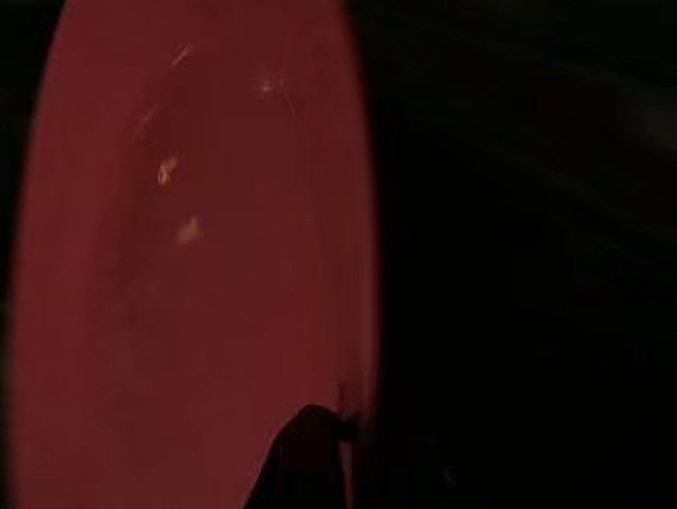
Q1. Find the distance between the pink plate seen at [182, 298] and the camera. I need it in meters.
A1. 0.182

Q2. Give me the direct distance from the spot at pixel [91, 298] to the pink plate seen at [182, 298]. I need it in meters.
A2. 0.053

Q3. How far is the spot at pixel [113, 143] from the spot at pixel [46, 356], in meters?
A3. 0.067

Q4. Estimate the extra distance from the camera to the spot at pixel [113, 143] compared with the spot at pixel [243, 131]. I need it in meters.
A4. 0.055

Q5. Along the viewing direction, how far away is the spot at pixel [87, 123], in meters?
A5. 0.216

